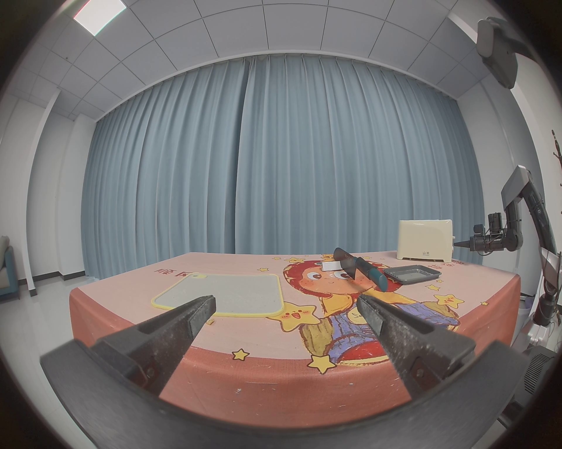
further back: the spot at (332, 357) or the spot at (327, 194)	The spot at (327, 194)
proximity winner the spot at (231, 107) vs the spot at (336, 323)	The spot at (336, 323)
estimated depth of the spot at (251, 102)	117.0 cm
distance camera to the spot at (341, 302)	25.1 cm
range to the spot at (327, 285)	32.9 cm
